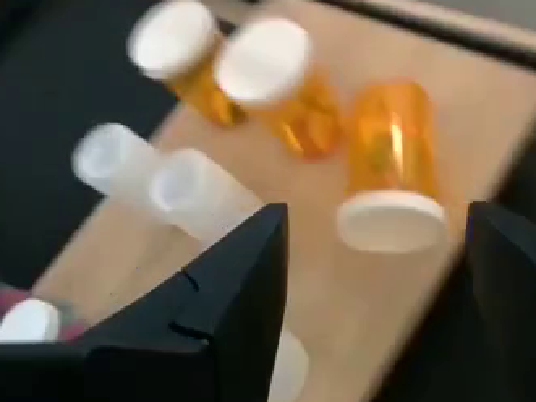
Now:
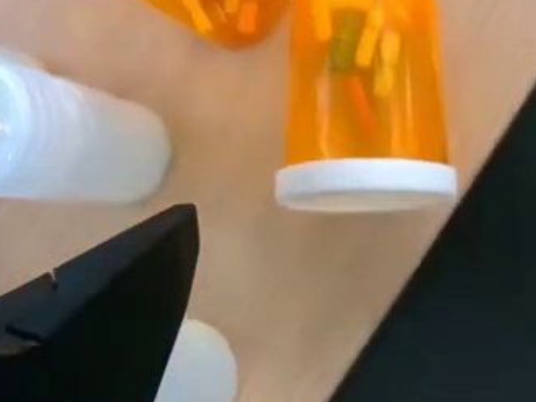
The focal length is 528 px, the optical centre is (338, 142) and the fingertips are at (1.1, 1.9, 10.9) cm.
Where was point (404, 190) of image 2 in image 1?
[409, 208]
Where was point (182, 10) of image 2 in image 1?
[284, 137]
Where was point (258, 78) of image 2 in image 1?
[327, 180]
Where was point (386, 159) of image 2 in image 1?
[400, 192]
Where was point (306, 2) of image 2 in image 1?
[356, 123]
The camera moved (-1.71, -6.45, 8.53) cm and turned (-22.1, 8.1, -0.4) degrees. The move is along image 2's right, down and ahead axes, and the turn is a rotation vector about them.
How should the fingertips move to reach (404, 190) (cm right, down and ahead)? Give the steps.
Same point in image 1: (409, 208)
Lens distortion: small
With the camera's turn undone = (409, 208) rotated by (22.1, -8.1, 0.4) degrees = (334, 1)
Disparity in y = 1 - 190 = -189 px
Pixels from centre = 1 - 142 = -141 px
Depth = (focal length * move down - pixels from centre * move ahead) / disparity = (528 * (-6.45) - (-141) * 8.53) / (-189) = (-3405.6 - (-1202.73)) / (-189) = -2202.87 / (-189) = 11.7 cm
Right of the camera = (x - centre x) * depth / focal length = (404 - 338) * 11.7 / 528 = 1.5 cm
Down from the camera = (y - centre y) * depth / focal length = (190 - 142) * 11.7 / 528 = 1.1 cm
From the fingertips = (right, down, depth) - fingertips = (1.5, 1.1, 11.7) - (1.1, 1.9, 10.9) = (0.4, -0.8, 0.8) cm
Is that point where the fingertips would close? maybe
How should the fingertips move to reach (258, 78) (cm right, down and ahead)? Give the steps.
Same point in image 1: (327, 180)
Lens distortion: small
With the camera's turn undone = (327, 180) rotated by (22.1, -8.1, 0.4) degrees = (249, -31)
Disparity in y = -31 - 78 = -109 px
Pixels from centre = -31 - 142 = -173 px
Depth = (focal length * move down - pixels from centre * move ahead) / disparity = (528 * (-6.45) - (-173) * 8.53) / (-109) = (-3405.6 - (-1475.69)) / (-109) = -1929.91 / (-109) = 17.7 cm
Right of the camera = (x - centre x) * depth / focal length = (258 - 338) * 17.7 / 528 = -2.7 cm
Down from the camera = (y - centre y) * depth / focal length = (78 - 142) * 17.7 / 528 = -2.1 cm
From the fingertips = (right, down, depth) - fingertips = (-2.7, -2.1, 17.7) - (1.1, 1.9, 10.9) = (-3.8, -4.0, 6.8) cm
Is that point where the fingertips would close? no
